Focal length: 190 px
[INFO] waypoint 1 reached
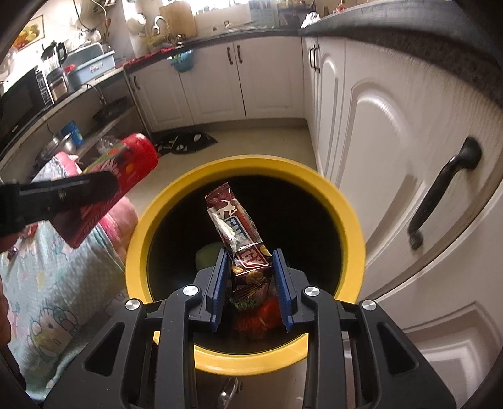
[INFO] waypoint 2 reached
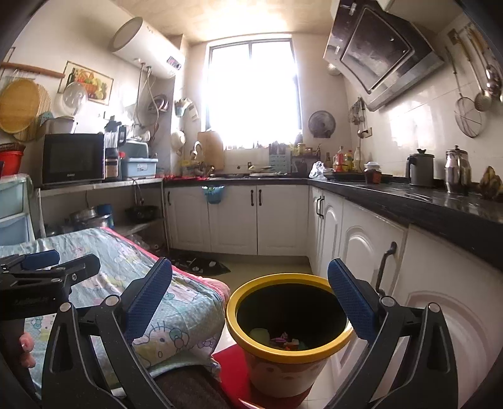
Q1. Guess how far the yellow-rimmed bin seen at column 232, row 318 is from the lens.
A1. 32.2 cm.

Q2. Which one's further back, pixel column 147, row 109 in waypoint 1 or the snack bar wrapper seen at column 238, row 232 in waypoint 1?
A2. Pixel column 147, row 109 in waypoint 1.

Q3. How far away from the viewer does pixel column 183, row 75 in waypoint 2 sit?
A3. 191.2 cm.

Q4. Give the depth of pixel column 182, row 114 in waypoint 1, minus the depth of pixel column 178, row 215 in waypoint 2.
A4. -37.3 cm.

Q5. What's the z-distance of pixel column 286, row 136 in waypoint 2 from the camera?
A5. 202.3 cm.

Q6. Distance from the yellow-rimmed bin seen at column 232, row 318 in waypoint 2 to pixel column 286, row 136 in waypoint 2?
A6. 201.5 cm.

